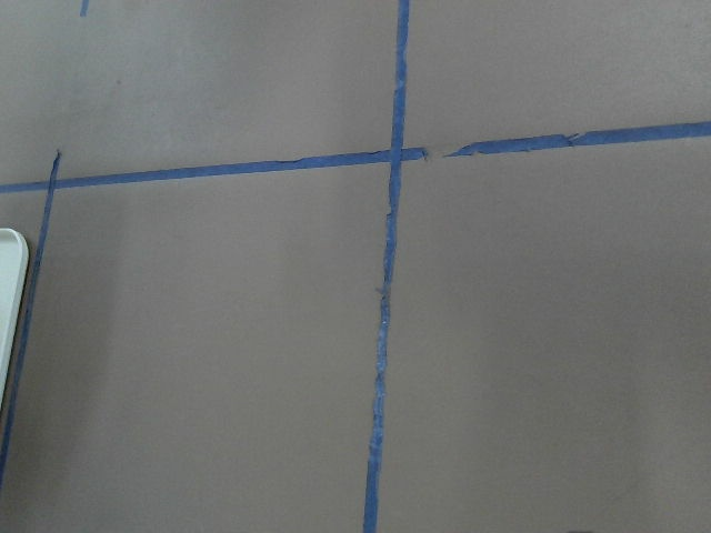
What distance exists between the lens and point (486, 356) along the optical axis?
0.358 metres

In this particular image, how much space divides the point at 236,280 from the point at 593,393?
0.962ft

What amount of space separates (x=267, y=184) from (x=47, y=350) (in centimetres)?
29.3

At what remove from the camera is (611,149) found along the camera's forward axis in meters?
0.351

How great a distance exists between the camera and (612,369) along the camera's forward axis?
0.327m

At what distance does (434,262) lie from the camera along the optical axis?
384mm

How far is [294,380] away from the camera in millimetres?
411

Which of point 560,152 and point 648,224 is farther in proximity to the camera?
point 560,152

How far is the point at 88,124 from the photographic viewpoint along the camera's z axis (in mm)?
563

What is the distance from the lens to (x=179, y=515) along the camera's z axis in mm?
429

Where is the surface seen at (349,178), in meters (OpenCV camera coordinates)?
(-0.006, -0.072, 0.425)

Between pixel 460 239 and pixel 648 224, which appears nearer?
pixel 648 224

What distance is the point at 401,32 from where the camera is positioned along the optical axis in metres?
0.432

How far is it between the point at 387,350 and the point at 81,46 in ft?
1.676

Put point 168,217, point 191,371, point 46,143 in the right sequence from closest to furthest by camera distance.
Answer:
point 191,371 < point 168,217 < point 46,143

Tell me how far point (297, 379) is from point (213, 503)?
0.125 meters

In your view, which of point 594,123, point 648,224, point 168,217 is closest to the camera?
point 648,224

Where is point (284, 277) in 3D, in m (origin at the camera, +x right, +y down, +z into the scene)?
(-0.061, 0.010, 0.432)

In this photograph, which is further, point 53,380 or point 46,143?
point 46,143

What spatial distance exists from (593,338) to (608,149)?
13.0 cm

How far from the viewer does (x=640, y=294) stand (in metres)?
0.329

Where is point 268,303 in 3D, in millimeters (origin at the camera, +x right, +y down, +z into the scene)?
(-75, 33, 434)

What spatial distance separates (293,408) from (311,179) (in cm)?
19.0
